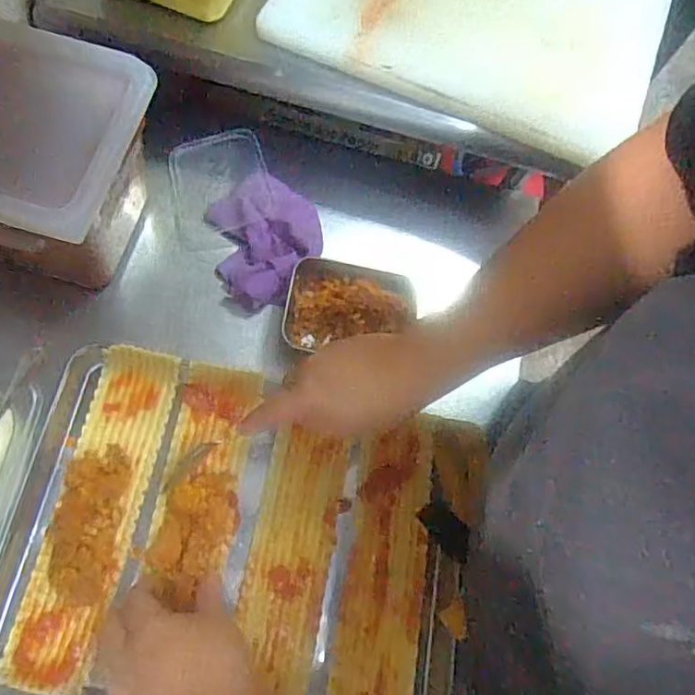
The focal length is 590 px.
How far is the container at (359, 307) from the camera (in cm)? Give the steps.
Endpoints: (284, 306), (416, 306)
Actual size ≈ 14.1 cm
Size in pixels = 416 − 284 = 132 px
Distance = focal length × actual size ÷ size in pixels = 590 × 14.1 ÷ 132 = 63.0 cm
